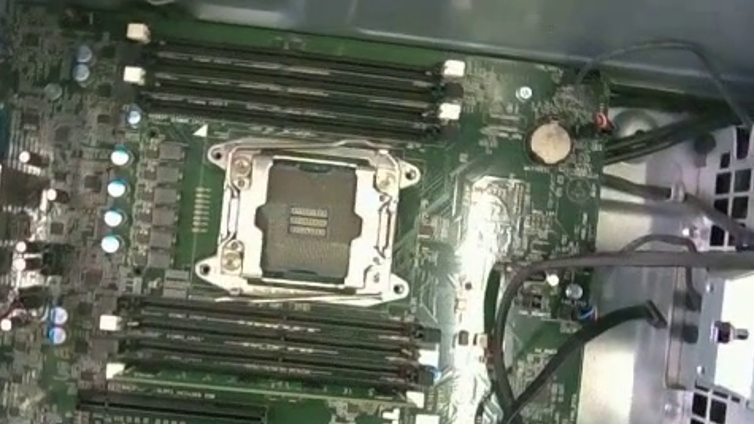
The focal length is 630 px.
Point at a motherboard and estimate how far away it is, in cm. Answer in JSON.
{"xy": [242, 231], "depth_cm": 29.9}
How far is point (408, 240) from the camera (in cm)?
30.8
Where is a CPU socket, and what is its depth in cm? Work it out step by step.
Pixel: (308, 208)
Endpoints: (223, 211), (394, 229)
Apparent span = √((394 − 223)² + (229 − 211)²) = 172 px
Actual span ≈ 8.3 cm
Distance from the camera = focal length × actual span / apparent span = 630 × 8.3 / 172 = 30.4 cm
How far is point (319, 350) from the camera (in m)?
0.305
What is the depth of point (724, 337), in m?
0.231
